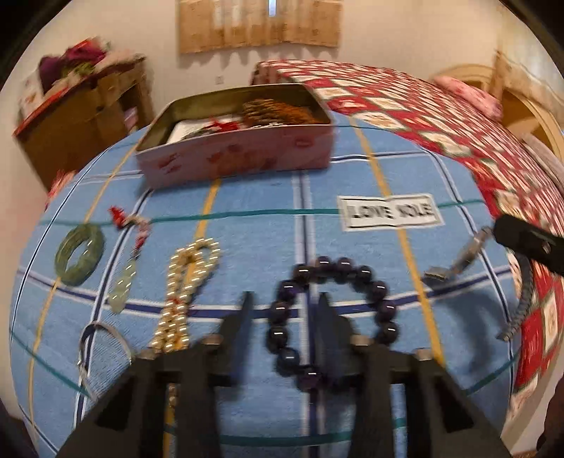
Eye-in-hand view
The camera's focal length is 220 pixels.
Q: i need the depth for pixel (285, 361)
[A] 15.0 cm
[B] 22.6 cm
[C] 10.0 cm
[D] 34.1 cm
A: C
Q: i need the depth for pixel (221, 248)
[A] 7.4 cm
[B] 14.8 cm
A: B
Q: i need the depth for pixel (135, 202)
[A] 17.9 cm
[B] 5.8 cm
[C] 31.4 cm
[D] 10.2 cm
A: A
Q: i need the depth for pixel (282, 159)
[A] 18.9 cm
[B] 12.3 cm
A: A
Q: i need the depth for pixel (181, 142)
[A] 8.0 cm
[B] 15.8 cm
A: B
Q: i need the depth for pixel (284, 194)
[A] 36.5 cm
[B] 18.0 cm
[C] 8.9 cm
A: B
